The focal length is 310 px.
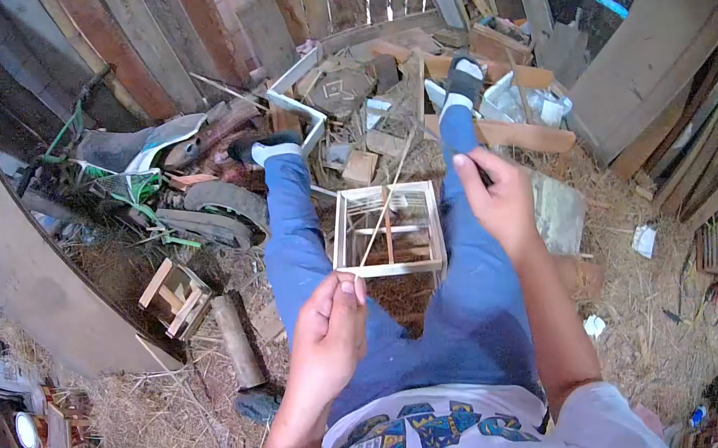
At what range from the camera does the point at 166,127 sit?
61.7 cm

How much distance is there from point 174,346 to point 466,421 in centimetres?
102.5

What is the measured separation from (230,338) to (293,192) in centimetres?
48.6

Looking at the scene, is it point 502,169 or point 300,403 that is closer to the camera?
point 300,403

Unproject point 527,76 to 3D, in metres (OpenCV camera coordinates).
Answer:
(0.735, -0.664, 1.120)

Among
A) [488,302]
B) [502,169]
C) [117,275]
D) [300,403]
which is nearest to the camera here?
[300,403]

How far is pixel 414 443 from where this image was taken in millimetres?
250

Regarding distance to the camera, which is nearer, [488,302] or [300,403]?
[300,403]

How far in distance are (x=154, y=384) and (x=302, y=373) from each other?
100.7 centimetres

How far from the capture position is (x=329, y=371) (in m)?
0.253

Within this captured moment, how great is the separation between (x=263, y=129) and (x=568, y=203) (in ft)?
3.637

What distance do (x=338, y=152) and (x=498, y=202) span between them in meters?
0.868

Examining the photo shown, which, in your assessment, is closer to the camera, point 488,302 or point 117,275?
point 488,302

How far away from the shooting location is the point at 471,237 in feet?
1.886

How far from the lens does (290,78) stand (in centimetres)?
113.9

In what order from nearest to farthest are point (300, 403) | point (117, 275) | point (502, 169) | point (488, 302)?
point (300, 403) → point (502, 169) → point (488, 302) → point (117, 275)

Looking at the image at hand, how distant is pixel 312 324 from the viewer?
0.876ft

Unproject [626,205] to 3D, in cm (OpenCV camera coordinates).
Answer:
(105.5, -9.3, 90.1)

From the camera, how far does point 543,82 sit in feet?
3.749

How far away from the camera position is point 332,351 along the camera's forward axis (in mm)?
257

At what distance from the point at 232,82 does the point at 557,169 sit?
4.689ft

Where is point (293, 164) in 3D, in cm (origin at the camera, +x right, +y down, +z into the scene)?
(-20.4, -18.5, 94.7)

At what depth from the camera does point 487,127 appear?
1000mm
